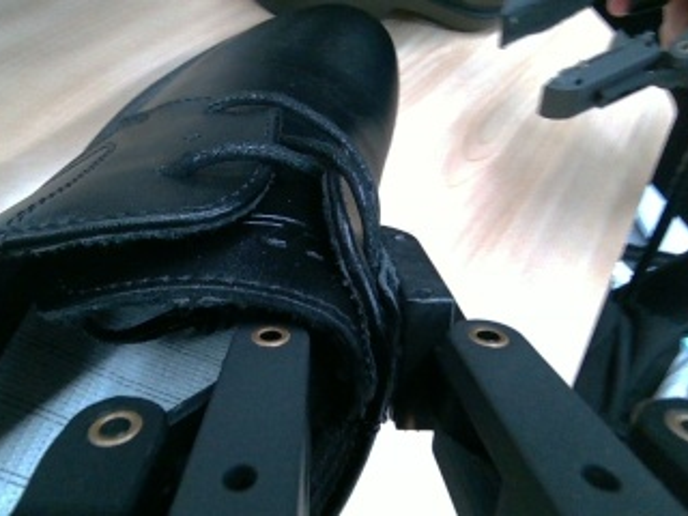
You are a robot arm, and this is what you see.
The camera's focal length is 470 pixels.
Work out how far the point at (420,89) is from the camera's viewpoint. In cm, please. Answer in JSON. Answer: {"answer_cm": 30.0}
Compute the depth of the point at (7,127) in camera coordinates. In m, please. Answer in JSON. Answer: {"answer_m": 0.174}
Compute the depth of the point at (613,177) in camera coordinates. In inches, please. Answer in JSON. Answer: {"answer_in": 14.6}
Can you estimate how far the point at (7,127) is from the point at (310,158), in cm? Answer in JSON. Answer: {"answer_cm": 15.1}
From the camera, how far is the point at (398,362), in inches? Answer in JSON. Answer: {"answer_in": 3.3}
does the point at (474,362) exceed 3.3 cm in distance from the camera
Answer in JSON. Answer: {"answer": true}
